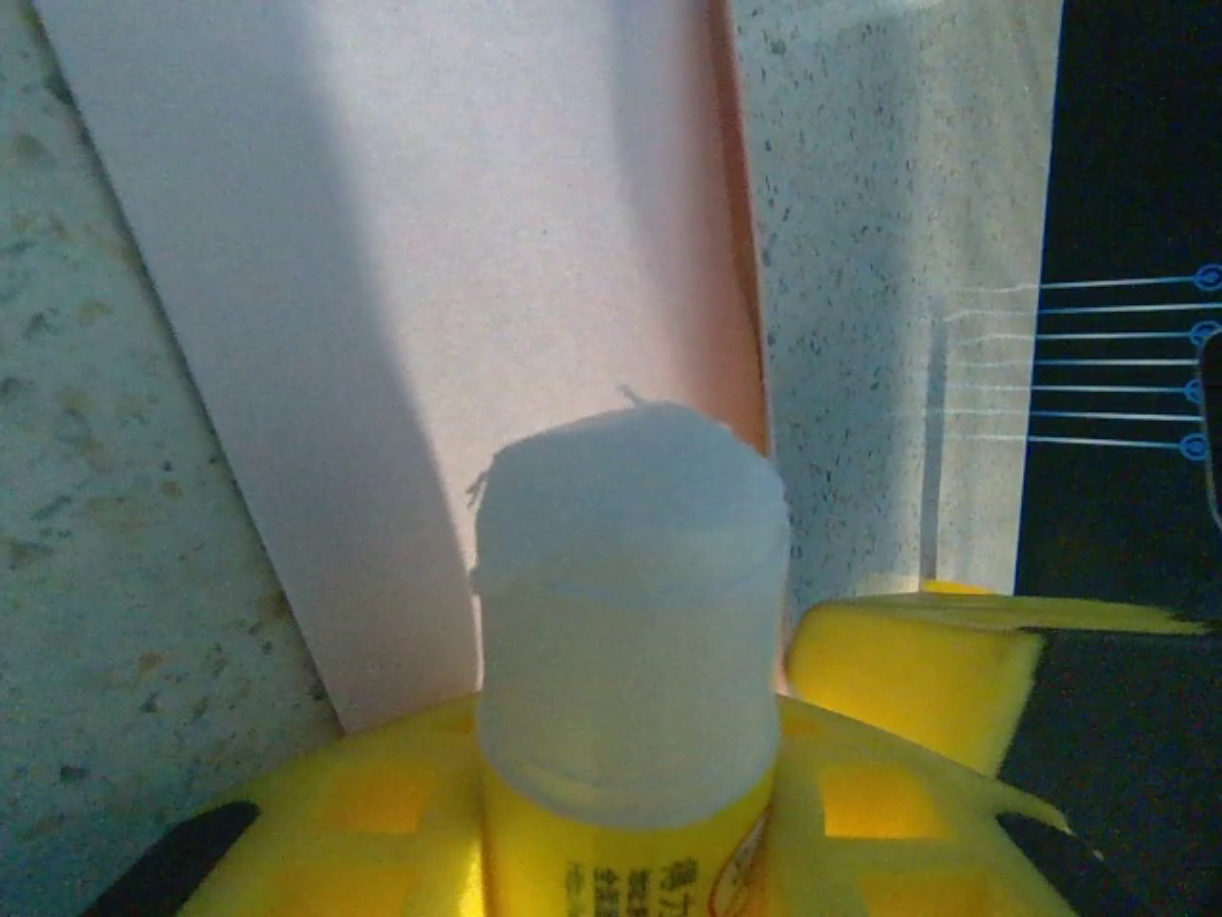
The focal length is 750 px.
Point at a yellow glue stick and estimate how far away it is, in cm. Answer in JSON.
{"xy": [634, 526], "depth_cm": 4.7}
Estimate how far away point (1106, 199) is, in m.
0.52
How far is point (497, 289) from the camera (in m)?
0.10
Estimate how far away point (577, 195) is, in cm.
10.8
